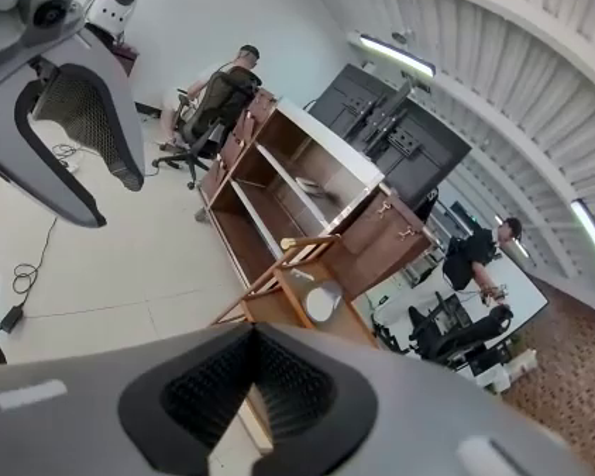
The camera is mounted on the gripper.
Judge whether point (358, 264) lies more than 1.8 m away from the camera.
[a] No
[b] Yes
a
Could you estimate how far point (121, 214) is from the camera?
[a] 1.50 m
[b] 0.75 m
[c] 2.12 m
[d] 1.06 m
d
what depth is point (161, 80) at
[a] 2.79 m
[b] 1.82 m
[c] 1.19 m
b
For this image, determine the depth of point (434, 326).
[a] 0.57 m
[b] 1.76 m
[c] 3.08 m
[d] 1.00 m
b
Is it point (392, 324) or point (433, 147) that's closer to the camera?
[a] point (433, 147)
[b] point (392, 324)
a
